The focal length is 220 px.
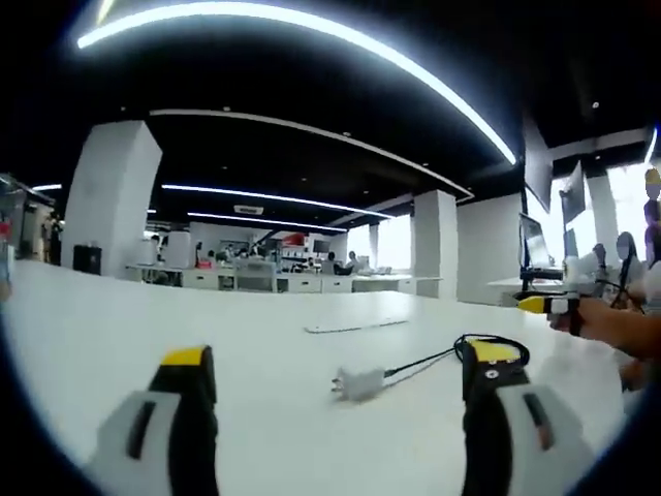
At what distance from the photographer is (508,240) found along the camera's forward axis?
12.329 feet

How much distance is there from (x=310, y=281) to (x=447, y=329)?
2128 mm

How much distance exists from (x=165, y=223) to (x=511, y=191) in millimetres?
9168

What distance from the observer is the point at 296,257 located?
5.982m

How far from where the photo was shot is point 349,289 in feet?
8.964

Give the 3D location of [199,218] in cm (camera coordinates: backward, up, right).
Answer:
(-512.3, 77.9, -372.4)

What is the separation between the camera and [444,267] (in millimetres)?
4168

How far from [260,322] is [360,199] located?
203.00 inches

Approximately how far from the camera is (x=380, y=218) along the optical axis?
19.935 feet

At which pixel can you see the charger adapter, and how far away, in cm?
(358, 383), 20.5 cm

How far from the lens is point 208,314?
0.496m

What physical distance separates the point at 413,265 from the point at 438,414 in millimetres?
5345

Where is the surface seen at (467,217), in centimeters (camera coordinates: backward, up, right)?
(-481.8, 75.4, 338.9)

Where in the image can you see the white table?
[124, 320]

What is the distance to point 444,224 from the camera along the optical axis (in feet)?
14.099

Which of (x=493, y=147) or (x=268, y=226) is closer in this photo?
(x=493, y=147)

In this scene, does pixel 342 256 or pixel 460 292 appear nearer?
pixel 460 292

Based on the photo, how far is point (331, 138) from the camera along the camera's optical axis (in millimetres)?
2971

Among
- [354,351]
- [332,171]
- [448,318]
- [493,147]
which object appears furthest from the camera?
[332,171]
